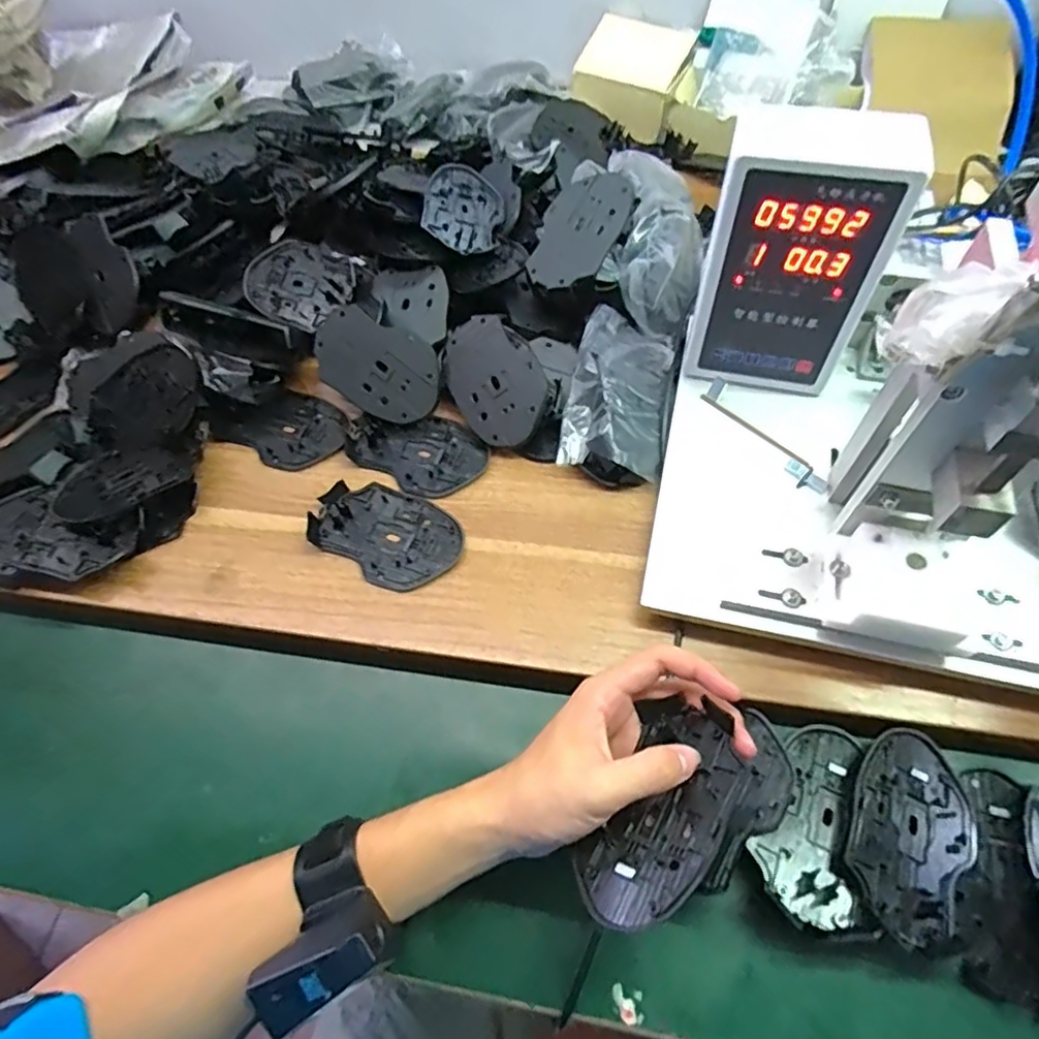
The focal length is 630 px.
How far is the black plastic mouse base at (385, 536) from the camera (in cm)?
47.6
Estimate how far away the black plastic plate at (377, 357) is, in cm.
52.0
